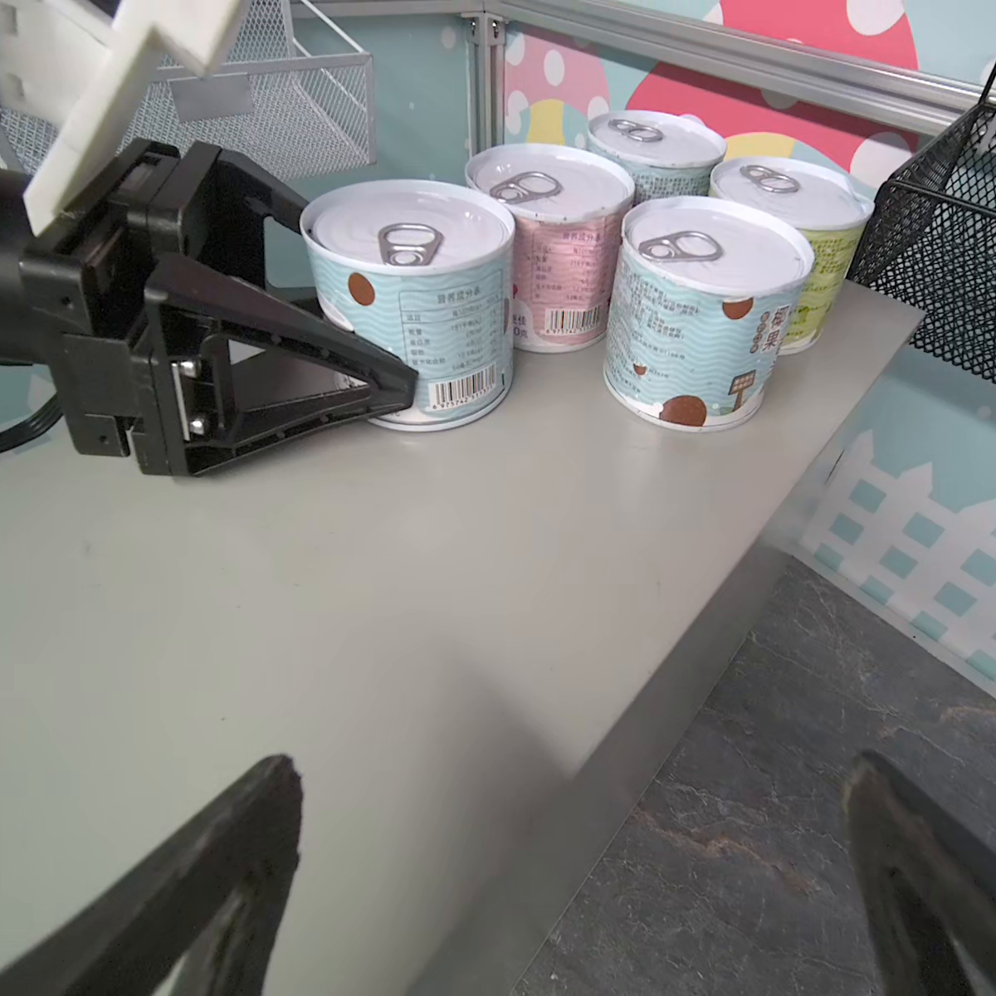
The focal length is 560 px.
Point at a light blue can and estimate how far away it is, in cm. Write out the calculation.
Pixel: (411, 243)
Opposite edges: (407, 180), (407, 430)
Size in the image = 430 - 180 = 250 px
Physical size ≈ 9.5 cm
Distance from the camera = focal length * physical size / size in the image = 560 * 9.5 / 250 = 21.3 cm
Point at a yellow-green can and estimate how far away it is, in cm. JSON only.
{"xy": [803, 192], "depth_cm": 26.3}
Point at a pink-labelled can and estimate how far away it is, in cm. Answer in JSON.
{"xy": [565, 192], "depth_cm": 24.2}
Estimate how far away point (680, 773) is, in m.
0.479
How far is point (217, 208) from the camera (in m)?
0.217
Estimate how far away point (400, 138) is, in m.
0.666
